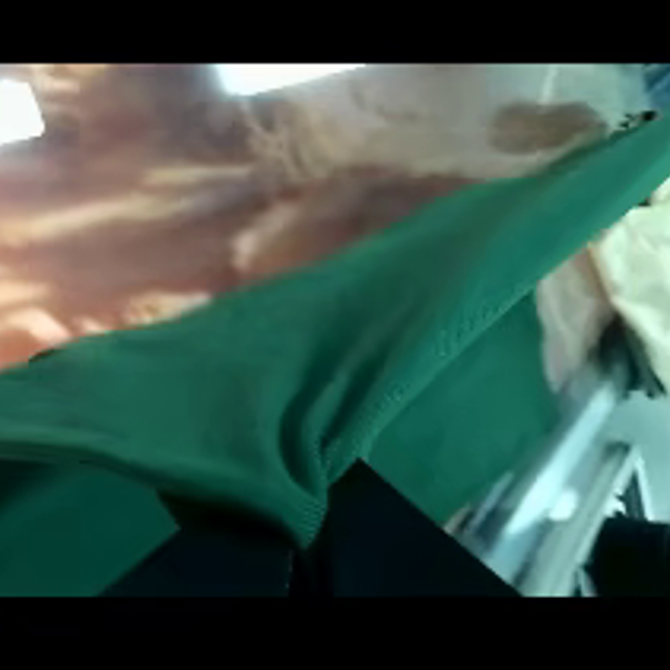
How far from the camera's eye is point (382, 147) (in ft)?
1.967

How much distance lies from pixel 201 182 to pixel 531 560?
1.676 feet

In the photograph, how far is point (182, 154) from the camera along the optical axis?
439 mm

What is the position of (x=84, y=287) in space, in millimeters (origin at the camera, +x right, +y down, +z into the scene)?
(-129, -25, 388)

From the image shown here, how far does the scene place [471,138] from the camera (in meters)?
0.708

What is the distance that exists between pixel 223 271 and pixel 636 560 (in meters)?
0.568

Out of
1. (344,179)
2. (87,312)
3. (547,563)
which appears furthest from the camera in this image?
(547,563)

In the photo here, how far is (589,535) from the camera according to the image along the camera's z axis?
2.695ft

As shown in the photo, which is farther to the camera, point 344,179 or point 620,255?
point 620,255

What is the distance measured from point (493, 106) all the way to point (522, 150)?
65mm

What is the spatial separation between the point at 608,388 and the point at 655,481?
185 mm

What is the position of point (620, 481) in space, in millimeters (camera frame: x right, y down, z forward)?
(338, 173, 912)

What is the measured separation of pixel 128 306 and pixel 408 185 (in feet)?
0.969

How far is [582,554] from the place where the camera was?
0.797 meters

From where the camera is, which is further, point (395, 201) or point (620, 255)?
point (620, 255)

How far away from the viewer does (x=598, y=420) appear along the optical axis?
2.990 ft

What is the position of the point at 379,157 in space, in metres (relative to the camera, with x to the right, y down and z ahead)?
(0.034, -0.138, 0.595)

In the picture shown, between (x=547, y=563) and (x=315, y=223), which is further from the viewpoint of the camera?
(x=547, y=563)

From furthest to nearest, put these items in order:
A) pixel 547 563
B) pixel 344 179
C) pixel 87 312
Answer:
pixel 547 563 > pixel 344 179 > pixel 87 312

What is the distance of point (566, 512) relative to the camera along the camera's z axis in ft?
2.703

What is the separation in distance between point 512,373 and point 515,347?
2.7 centimetres

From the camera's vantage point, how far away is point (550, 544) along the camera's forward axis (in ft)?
2.576

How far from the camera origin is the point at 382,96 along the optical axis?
0.602 m
